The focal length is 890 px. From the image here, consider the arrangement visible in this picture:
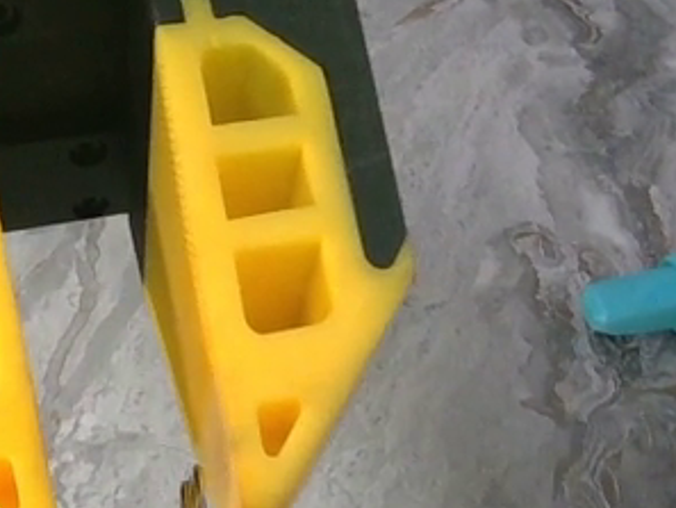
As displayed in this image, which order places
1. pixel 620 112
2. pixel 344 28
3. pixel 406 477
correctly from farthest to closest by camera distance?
pixel 620 112
pixel 406 477
pixel 344 28

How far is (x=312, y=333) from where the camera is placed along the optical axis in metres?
0.10

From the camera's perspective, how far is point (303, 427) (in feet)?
0.32

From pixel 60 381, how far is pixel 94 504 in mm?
58

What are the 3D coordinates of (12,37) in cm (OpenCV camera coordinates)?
(-4.7, -3.1, 12.3)

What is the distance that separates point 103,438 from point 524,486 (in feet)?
0.50

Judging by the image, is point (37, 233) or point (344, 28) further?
point (37, 233)

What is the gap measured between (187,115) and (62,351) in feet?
0.89

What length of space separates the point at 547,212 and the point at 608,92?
10.2 centimetres

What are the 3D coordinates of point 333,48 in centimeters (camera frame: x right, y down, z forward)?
(-0.1, -2.5, 11.3)

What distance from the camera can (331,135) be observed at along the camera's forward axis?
10.9 cm

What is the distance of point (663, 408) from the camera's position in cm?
35.0

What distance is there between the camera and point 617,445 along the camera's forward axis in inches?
13.30

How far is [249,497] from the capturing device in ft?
0.31

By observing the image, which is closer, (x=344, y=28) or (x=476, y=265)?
(x=344, y=28)

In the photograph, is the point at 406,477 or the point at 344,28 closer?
the point at 344,28

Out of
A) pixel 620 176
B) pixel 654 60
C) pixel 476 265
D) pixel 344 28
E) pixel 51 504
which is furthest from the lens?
pixel 654 60

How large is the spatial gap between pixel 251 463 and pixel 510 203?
34.5cm

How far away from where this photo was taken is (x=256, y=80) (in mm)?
112

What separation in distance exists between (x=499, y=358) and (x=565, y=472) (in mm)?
53

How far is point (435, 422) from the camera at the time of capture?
1.115 feet

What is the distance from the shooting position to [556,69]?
0.50 m

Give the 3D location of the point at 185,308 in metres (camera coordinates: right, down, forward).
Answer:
(-0.019, 0.007, 0.110)
